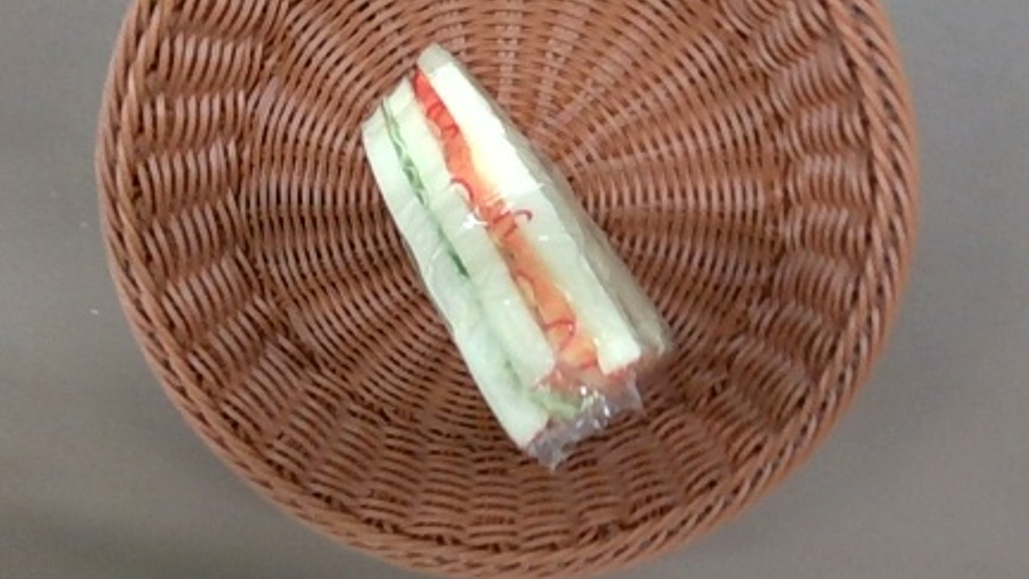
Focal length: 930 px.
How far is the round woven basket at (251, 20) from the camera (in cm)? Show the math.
True span ~ 28.7 cm
Opposite edges: (96, 171), (915, 171)
Apparent span = 915 - 96 = 819 px
Distance = focal length * true span / apparent span = 930 * 28.7 / 819 = 32.6 cm
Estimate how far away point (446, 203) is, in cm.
30.4
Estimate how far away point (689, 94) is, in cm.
34.8
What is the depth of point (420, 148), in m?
0.318
